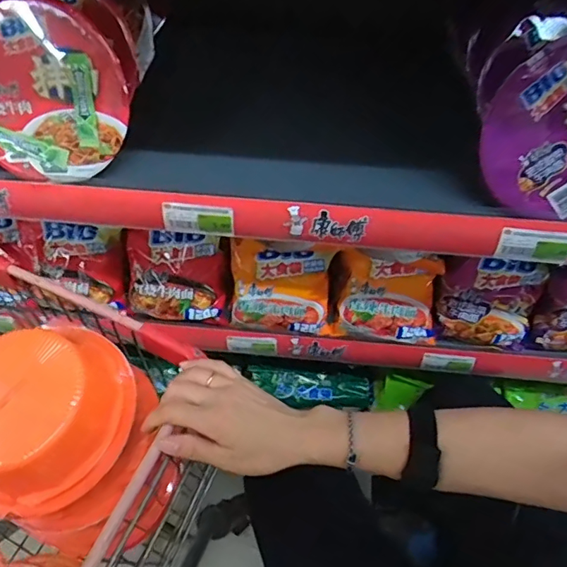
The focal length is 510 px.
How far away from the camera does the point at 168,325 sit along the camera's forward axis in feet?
2.56

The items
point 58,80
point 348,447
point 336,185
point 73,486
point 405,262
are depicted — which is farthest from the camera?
point 405,262

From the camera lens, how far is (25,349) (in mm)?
474

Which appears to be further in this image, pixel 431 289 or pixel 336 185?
pixel 431 289

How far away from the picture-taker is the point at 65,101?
0.53 m

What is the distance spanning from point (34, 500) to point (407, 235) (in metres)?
0.45

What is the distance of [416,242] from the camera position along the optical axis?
56.3cm

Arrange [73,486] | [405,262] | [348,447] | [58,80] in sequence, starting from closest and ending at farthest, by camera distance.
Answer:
[348,447] < [73,486] < [58,80] < [405,262]

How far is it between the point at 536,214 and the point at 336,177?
8.55 inches

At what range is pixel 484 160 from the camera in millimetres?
527

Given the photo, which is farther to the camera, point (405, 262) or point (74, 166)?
point (405, 262)

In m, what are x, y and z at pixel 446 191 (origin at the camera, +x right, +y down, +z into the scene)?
(0.177, -0.100, 0.552)

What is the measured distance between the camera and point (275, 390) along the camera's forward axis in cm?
89.3

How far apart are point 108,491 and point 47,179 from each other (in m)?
0.34

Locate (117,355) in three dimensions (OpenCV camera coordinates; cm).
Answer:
(-17.1, 7.4, 52.3)

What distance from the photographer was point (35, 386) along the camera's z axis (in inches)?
18.11

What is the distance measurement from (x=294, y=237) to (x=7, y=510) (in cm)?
38.4

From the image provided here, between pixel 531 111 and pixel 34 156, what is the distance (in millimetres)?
515

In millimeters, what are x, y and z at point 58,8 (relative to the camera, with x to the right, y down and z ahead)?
(-217, -266, 492)

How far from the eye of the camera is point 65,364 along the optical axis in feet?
1.53

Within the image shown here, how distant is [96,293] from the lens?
76.3 centimetres

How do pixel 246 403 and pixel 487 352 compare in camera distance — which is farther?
pixel 487 352

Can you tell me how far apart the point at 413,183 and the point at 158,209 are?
0.28 m
